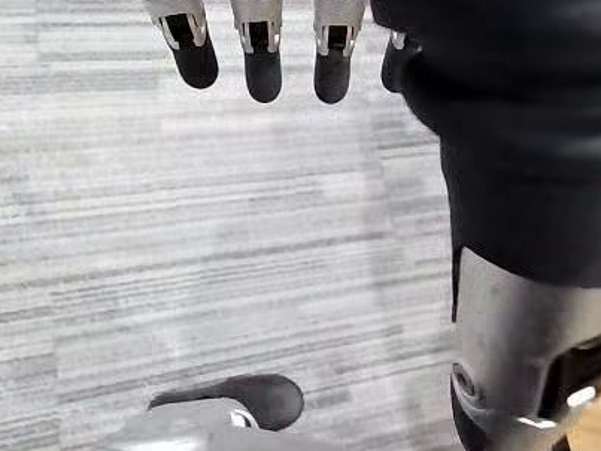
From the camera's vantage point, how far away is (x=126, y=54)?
0.636 meters

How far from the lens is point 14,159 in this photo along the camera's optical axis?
1.876 feet

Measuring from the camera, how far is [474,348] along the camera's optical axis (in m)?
0.085

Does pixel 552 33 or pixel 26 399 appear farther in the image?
pixel 26 399

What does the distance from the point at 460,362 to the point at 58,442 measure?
1.819 ft

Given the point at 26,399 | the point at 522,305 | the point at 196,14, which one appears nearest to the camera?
the point at 522,305

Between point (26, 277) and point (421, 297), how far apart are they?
50.3cm

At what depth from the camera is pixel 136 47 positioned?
0.641 meters

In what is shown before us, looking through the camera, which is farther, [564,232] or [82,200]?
[82,200]

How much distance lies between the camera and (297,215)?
62.6 cm

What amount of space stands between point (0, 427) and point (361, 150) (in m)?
0.558

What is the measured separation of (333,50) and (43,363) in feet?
1.704

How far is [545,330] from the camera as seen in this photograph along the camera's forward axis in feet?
0.241

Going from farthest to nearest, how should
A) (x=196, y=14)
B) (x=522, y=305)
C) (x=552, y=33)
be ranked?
(x=196, y=14)
(x=522, y=305)
(x=552, y=33)

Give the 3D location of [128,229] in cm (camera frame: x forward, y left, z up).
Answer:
(57.7, 21.8, -0.4)

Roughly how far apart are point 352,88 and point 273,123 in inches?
5.62

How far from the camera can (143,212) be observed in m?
0.587

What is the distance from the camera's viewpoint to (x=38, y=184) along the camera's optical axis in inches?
22.45

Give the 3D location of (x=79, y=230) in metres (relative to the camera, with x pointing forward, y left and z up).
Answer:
(0.566, 0.274, -0.006)

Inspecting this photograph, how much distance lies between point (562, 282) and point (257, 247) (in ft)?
1.792

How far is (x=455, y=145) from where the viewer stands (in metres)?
0.064

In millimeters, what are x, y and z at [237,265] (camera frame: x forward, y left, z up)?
(594, 82, -51)

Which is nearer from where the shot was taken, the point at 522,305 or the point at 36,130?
the point at 522,305
